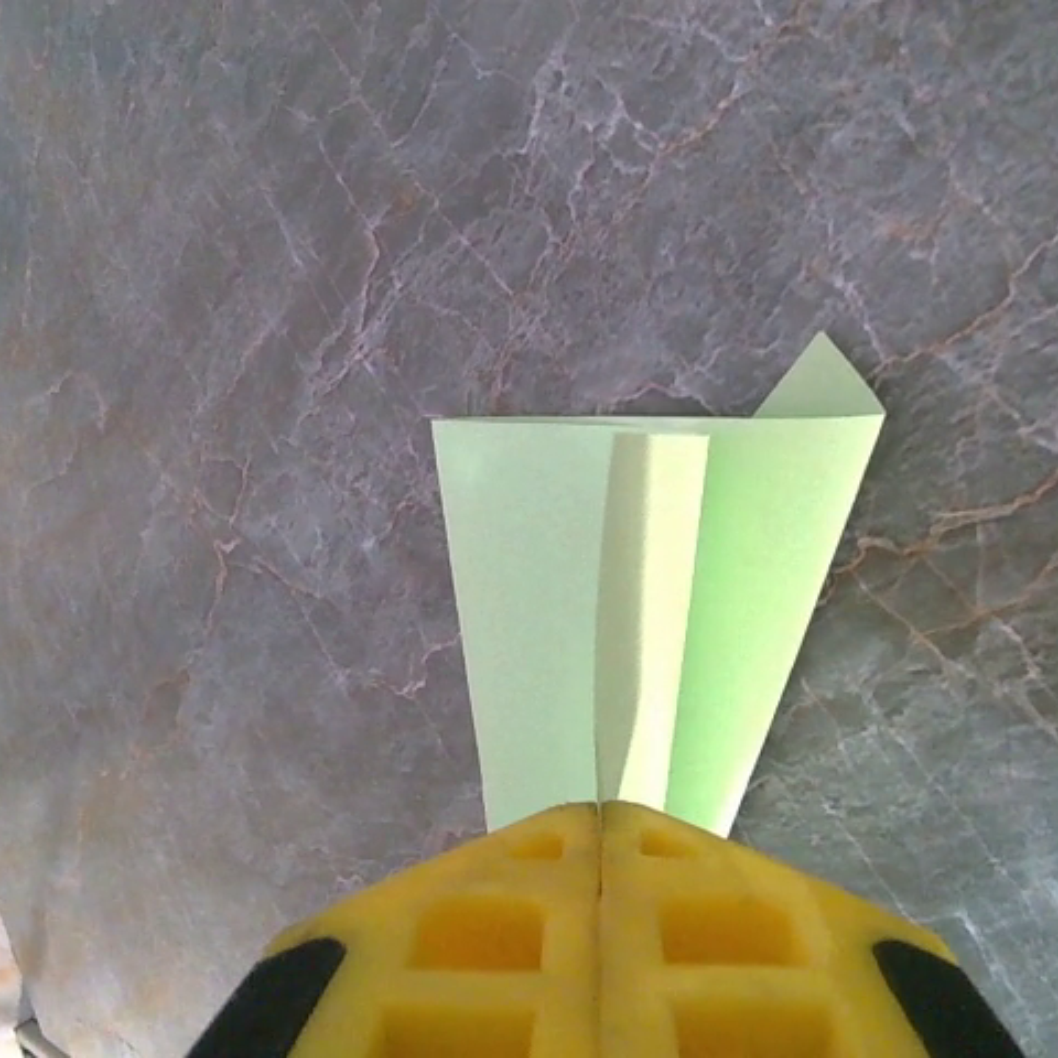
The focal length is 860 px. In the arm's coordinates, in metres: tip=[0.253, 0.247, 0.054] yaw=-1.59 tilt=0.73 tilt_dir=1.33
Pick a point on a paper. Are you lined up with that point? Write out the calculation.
Paper: pixel (638, 560)
Going straight down, the gripper lands at: (788, 711)
Error right in the picture ≈ -0.019 m
Error up in the picture ≈ 0.021 m
Picture right, in the arm's axes = (cos(yaw), sin(yaw)) = (cos(-1.59), sin(-1.59)) = (-0.019, -1.000)
Picture up, in the arm's axes = (-sin(yaw), cos(yaw)) = (1.000, -0.019)
Move = error right × picture right + error up × picture up = -0.019 × (-0.019, -1.000) + 0.021 × (1.000, -0.019) = (0.021, 0.019) m
Goal = tip + move = (0.253, 0.247) + (0.021, 0.019) = (0.274, 0.266) m
Distance to move = √(0.021² + 0.019²) = 0.028 m
Lined up (within 0.02 m)? 0.028 ≥ 0.02, so no
